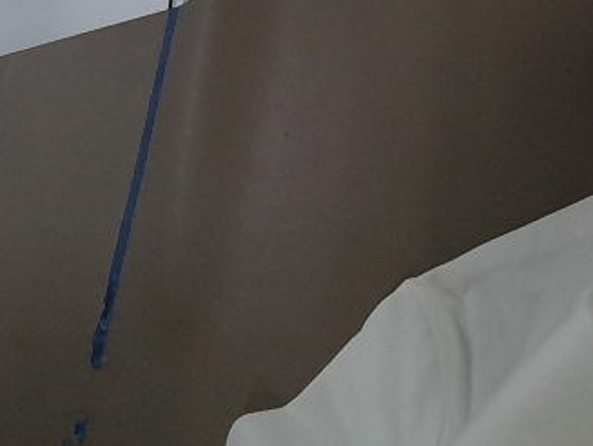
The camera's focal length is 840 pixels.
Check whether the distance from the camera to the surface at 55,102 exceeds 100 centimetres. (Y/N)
N
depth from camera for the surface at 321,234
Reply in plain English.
Looks like 44.8 centimetres.
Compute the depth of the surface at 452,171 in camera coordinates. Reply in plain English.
About 41.3 centimetres from the camera.
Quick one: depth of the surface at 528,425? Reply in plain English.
Depth: 25.0 centimetres.
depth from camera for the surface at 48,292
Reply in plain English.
56.7 centimetres or so.
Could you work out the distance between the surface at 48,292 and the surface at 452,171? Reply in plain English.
Estimated: 29.6 centimetres.
